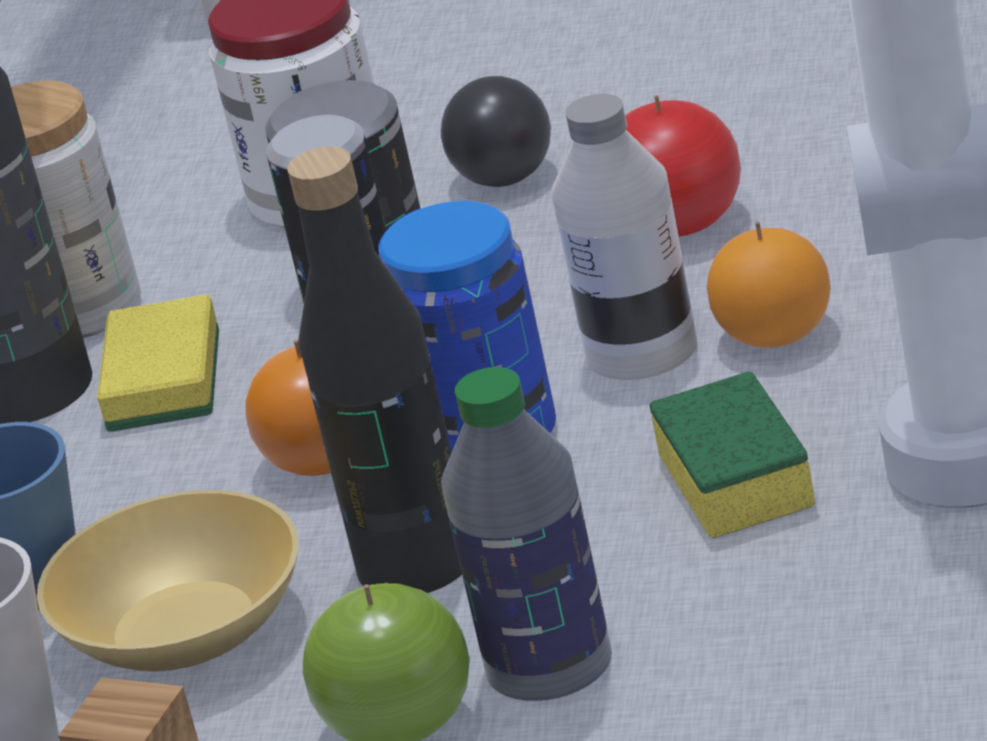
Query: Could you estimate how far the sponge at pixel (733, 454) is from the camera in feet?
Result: 6.1
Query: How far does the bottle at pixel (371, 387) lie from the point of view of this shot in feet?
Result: 5.9
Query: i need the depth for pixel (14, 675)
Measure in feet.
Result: 5.8
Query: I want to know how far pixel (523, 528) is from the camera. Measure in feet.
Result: 5.7
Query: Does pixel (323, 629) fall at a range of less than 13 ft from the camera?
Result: Yes
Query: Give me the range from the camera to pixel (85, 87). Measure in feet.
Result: 7.9
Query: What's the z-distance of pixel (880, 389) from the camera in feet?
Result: 6.4
